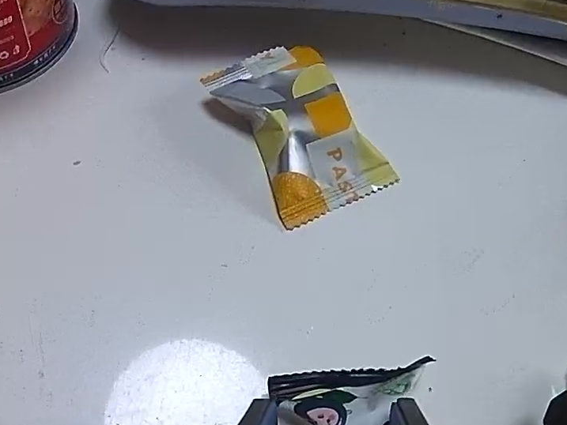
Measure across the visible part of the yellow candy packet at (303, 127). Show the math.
Real size ≈ 4.1 cm
Edges: (259, 153), (347, 103)
Size in pixels = sqrt((347 - 259)^2 + (153 - 103)^2) = 101 px
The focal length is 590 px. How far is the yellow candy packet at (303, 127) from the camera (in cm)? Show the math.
Distance = focal length * real size / size in pixels = 590 * 4.1 / 101 = 24.0 cm
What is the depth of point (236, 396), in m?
0.20
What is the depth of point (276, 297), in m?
0.21
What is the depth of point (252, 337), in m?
0.20
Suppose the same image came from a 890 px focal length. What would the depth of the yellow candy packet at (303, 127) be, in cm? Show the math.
Distance = focal length * real size / size in pixels = 890 * 4.1 / 101 = 36.1 cm
